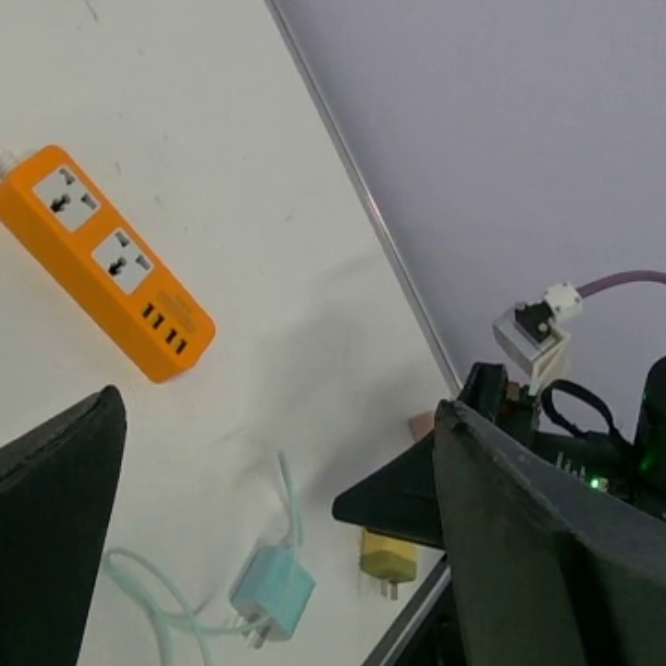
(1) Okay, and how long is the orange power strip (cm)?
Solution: approx. 15.6 cm
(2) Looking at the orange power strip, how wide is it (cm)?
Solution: approx. 5.5 cm
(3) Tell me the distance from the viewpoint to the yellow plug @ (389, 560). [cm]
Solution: approx. 55.0 cm
